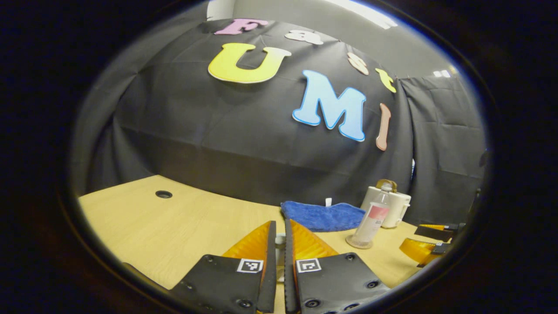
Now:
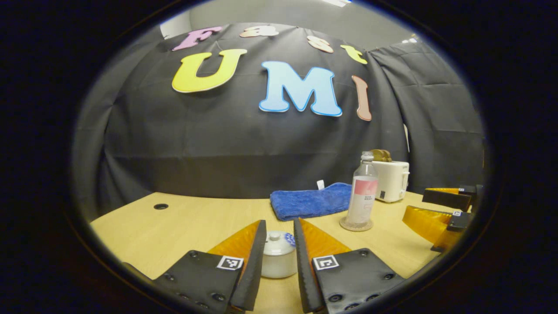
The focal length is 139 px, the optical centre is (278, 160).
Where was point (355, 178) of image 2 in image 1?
[372, 203]
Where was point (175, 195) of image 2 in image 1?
[180, 183]
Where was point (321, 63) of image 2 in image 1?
[356, 84]
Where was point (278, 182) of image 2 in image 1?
[290, 192]
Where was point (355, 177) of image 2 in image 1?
[372, 203]
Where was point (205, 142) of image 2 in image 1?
[229, 137]
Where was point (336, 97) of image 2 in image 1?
[363, 122]
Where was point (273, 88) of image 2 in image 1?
[309, 100]
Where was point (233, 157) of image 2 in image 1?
[254, 158]
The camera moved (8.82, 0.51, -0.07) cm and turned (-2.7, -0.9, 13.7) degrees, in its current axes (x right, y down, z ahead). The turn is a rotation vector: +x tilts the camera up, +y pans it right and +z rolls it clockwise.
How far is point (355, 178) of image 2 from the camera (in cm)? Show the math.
In image 1: (372, 203)
Lens distortion: too large to triangulate
Depth by eye ≈ 28.3 cm
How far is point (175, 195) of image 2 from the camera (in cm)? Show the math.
In image 1: (180, 183)
Lens distortion: too large to triangulate
Depth by eye ≈ 47.8 cm
